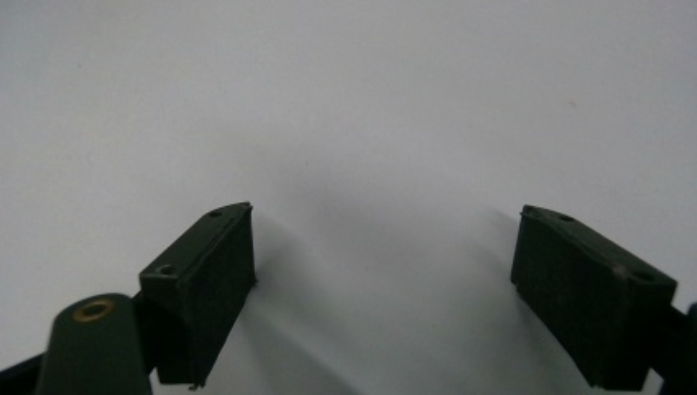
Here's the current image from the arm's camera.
Query: Need depth of point <278, 32> from the camera. Answer in mm. Answer in JSON.
Result: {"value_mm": 156}
Query: Give me the range from the camera to point <372, 369>. Answer in mm. Answer in JSON.
Result: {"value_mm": 95}
Query: Does point <586, 168> sit beyond the 80 mm mark from the camera? Answer in JSON.
Result: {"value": true}
Query: I'm trying to figure out if point <623, 61> or point <253, 226> is closer to the camera. Which? Answer in JSON.
Result: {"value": "point <253, 226>"}
Query: Quick one: depth of point <342, 326>, in mm? Answer in JSON.
Result: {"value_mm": 100}
Query: Report the depth value at point <84, 78>. Answer in mm. Answer in JSON.
Result: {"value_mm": 142}
